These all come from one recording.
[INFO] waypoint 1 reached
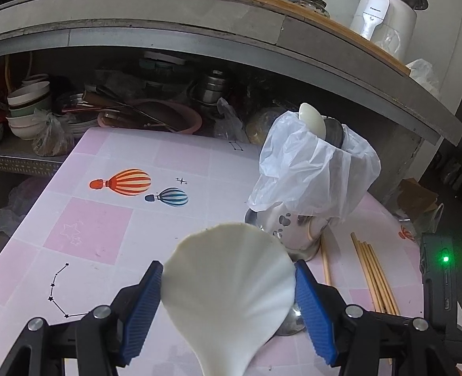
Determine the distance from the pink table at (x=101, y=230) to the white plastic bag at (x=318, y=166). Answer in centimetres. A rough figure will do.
26
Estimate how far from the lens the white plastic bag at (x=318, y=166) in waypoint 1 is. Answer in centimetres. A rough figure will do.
23
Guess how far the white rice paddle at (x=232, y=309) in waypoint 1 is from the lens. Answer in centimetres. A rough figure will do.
10
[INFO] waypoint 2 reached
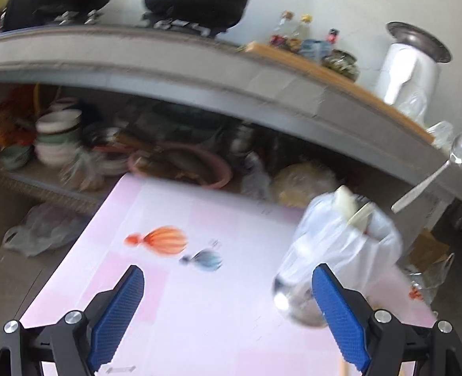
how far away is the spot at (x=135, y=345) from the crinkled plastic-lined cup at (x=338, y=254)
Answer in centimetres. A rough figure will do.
25
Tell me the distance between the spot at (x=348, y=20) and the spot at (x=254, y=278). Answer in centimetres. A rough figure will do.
99
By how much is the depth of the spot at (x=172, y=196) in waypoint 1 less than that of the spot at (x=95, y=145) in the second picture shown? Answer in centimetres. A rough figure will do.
24
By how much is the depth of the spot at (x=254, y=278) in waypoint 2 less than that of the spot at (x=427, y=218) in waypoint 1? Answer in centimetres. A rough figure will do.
72
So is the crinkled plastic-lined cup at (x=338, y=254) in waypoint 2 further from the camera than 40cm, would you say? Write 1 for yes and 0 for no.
0
